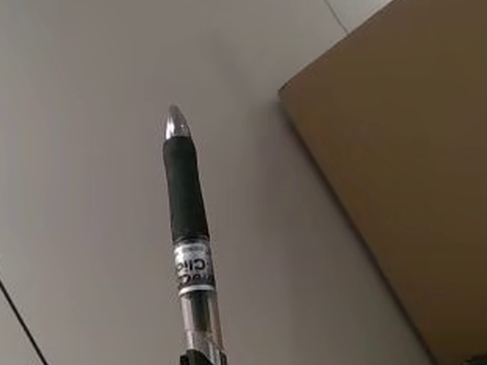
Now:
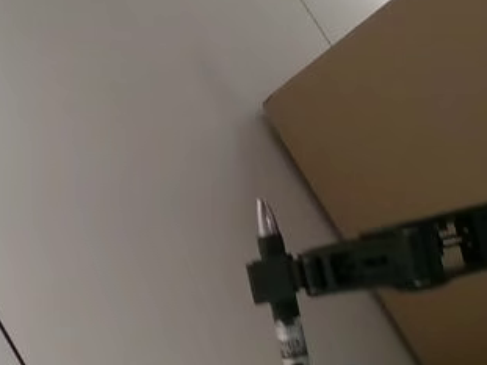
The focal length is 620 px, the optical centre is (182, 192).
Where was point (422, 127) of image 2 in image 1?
[439, 118]
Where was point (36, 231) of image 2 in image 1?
[53, 220]
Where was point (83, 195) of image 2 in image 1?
[100, 184]
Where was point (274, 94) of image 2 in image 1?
[291, 84]
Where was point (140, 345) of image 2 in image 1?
[155, 334]
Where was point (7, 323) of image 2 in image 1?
[24, 311]
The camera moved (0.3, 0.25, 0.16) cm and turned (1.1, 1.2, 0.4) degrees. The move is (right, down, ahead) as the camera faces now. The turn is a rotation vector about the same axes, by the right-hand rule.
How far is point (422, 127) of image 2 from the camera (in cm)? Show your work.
Match in image 1: (439, 118)
Lens distortion: small
Corrected for the turn = (439, 118) rotated by (-1.1, -1.2, -0.4) degrees = (423, 129)
Parallax in y = 129 - 127 = 2 px, too small to triangulate
Depth by eye ~ 81.2 cm
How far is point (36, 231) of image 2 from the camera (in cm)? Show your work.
Match in image 1: (53, 220)
Lens distortion: small
Corrected for the turn = (53, 220) rotated by (-1.1, -1.2, -0.4) degrees = (39, 233)
Parallax in x = 39 - 36 = 3 px, too small to triangulate
Depth by eye ~ 62.2 cm
